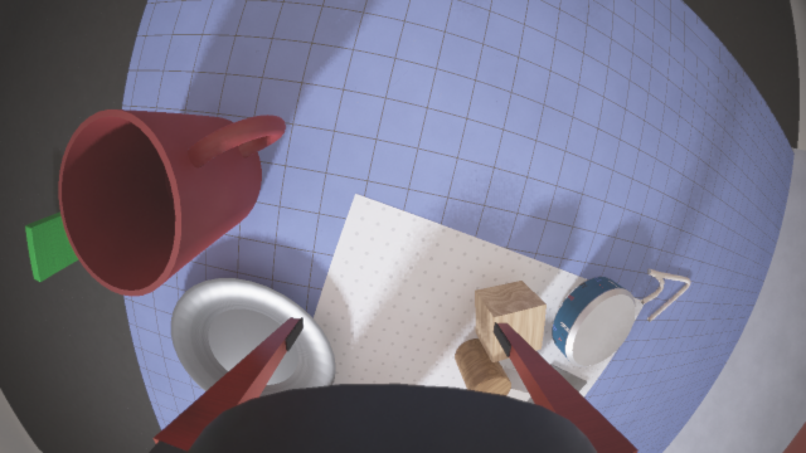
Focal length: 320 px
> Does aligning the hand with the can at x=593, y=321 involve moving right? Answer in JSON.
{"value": true}
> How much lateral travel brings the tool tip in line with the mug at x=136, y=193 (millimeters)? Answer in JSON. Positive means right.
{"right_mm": -170}
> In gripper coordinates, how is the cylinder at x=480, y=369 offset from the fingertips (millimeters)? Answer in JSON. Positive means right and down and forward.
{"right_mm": 61, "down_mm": 80, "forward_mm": 84}
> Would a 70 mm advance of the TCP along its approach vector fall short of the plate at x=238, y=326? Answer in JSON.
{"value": true}
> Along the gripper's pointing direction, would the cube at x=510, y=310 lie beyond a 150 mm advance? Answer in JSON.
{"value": false}
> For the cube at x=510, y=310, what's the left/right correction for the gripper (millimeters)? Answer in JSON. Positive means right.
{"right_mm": 78}
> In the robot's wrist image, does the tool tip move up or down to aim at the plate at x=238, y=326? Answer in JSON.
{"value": "down"}
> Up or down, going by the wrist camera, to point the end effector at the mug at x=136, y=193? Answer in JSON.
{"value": "up"}
